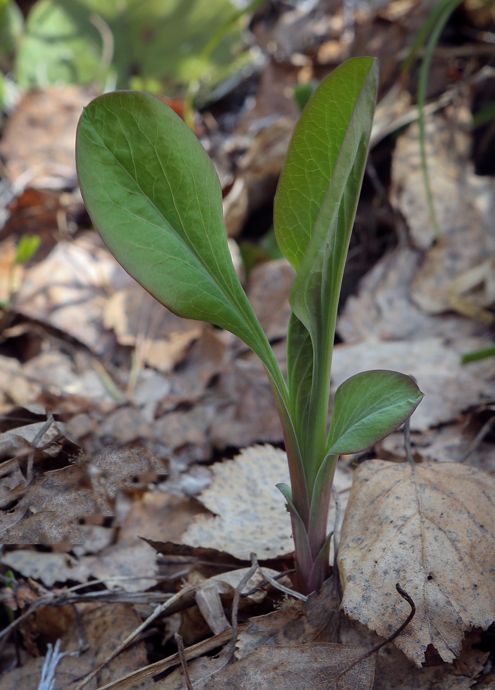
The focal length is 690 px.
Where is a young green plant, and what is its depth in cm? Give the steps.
Location: (205, 285)
Opposite edges: (147, 94), (329, 567)
Size in the image = sqrt((329 - 147)^2 + (567 - 94)^2) = 507 px
Real size ≈ 12.3 cm
Distance from the camera = focal length * real size / size in the image = 690 * 12.3 / 507 = 16.7 cm
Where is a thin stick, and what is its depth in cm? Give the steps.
Location: (235, 608)
Opposite edges: (218, 669), (253, 553)
Size in the image = sqrt((253 - 218)^2 + (669 - 553)^2) = 121 px
Real size ≈ 3.2 cm
Distance from the camera = focal length * real size / size in the image = 690 * 3.2 / 121 = 18.2 cm
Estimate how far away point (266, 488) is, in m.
0.265
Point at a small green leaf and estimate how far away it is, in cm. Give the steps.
Location: (370, 409)
Opposite edges: (327, 443), (410, 377)
Size in the image = sqrt((410 - 327)^2 + (443 - 377)^2) = 106 px
Real size ≈ 2.6 cm
Distance from the camera = focal length * real size / size in the image = 690 * 2.6 / 106 = 16.9 cm
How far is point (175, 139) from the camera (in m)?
0.163
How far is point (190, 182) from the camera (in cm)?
16.7
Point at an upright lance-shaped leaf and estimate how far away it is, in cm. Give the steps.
Location: (322, 227)
Opposite edges: (309, 489), (343, 65)
Size in the image = sqrt((343 - 309)^2 + (489 - 65)^2) = 425 px
Real size ≈ 10.0 cm
Distance from the camera = focal length * real size / size in the image = 690 * 10.0 / 425 = 16.2 cm
